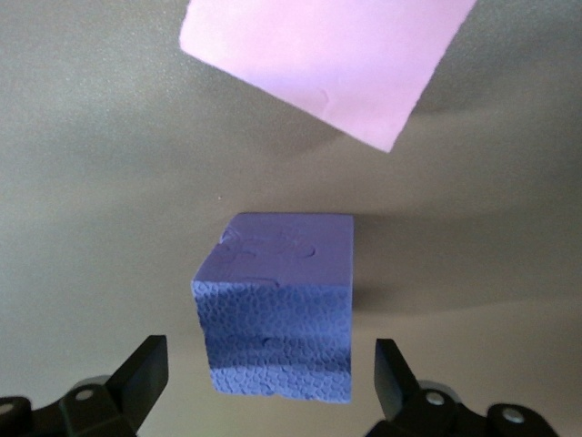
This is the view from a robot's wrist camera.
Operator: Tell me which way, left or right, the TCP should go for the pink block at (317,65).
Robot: Right.
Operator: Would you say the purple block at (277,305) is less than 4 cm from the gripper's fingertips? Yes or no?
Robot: No.
